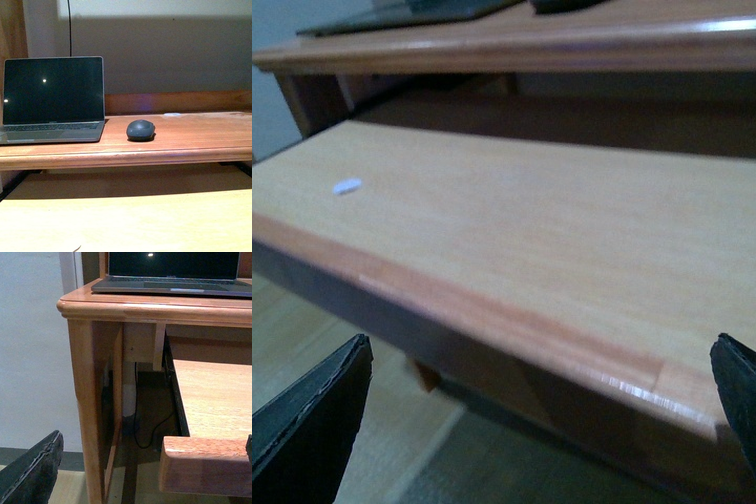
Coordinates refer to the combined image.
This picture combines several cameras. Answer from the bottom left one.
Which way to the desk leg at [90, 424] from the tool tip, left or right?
left
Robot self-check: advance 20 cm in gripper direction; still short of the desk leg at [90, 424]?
yes
